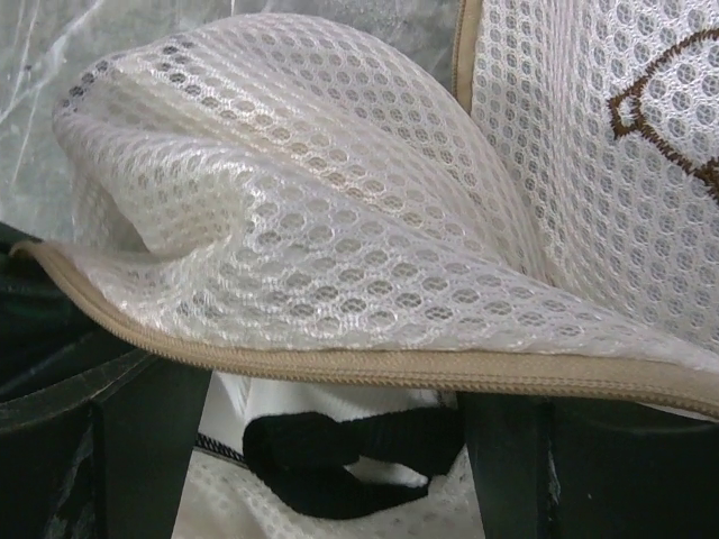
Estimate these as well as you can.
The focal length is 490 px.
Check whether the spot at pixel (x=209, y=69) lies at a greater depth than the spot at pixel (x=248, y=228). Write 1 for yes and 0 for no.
1
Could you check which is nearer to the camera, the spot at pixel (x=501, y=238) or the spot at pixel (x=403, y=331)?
spot at pixel (x=403, y=331)
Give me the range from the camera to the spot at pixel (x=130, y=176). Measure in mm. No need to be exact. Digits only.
109
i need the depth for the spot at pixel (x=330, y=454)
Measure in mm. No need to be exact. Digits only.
143
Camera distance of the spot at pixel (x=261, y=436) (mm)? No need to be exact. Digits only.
146
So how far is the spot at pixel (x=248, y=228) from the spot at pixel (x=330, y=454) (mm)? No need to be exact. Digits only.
81
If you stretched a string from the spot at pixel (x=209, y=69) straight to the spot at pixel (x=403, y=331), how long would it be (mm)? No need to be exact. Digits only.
79
